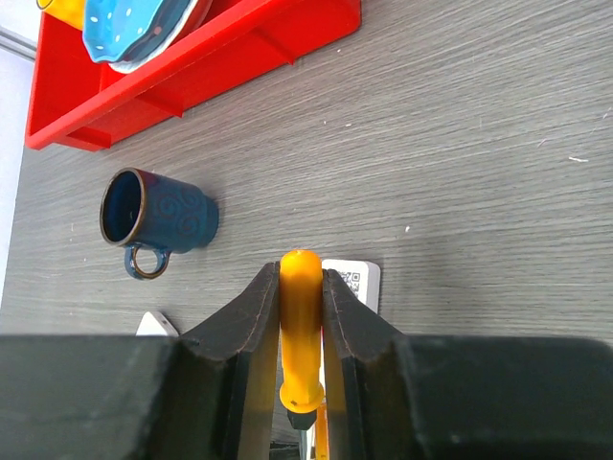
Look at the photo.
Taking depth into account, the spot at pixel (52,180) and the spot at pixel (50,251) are 11 cm apart.
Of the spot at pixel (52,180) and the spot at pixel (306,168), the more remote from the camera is the spot at pixel (52,180).
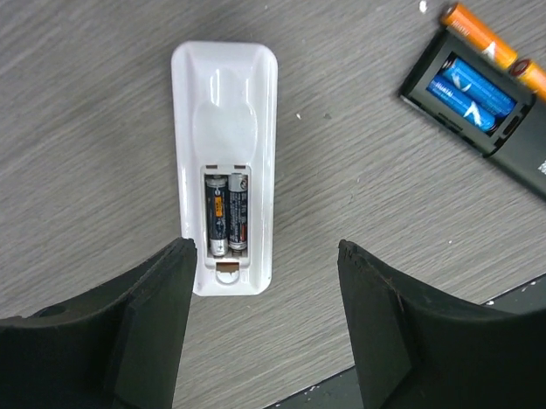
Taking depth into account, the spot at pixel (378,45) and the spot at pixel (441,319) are 15 cm apart.
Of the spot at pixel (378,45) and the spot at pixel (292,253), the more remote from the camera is the spot at pixel (292,253).
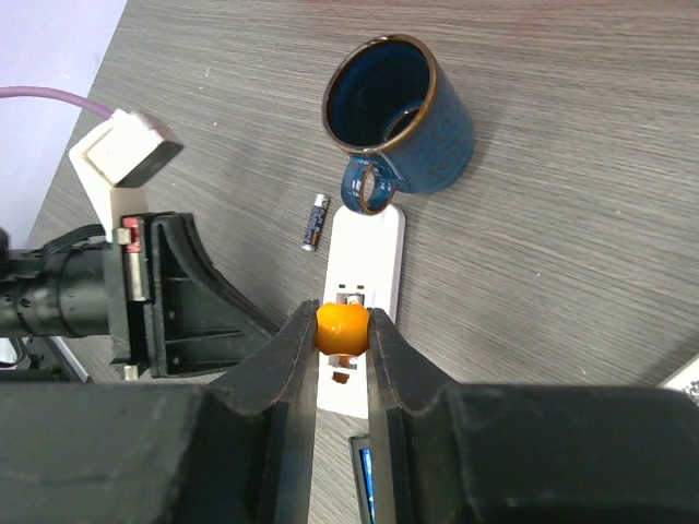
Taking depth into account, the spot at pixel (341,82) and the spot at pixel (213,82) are 25 cm apart.
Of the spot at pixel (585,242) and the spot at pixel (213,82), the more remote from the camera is the spot at pixel (213,82).
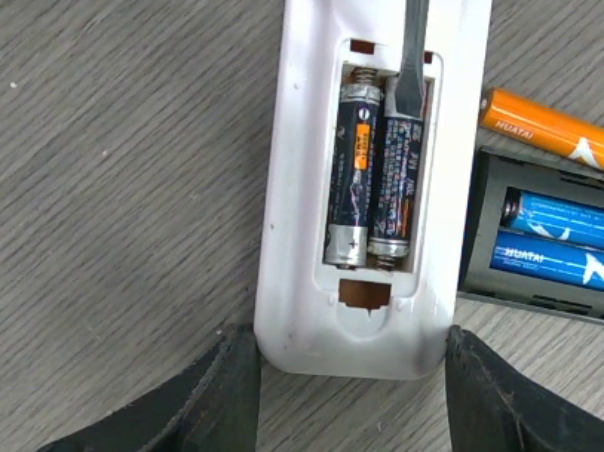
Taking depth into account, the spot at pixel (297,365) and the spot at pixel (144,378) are 4 cm apart.
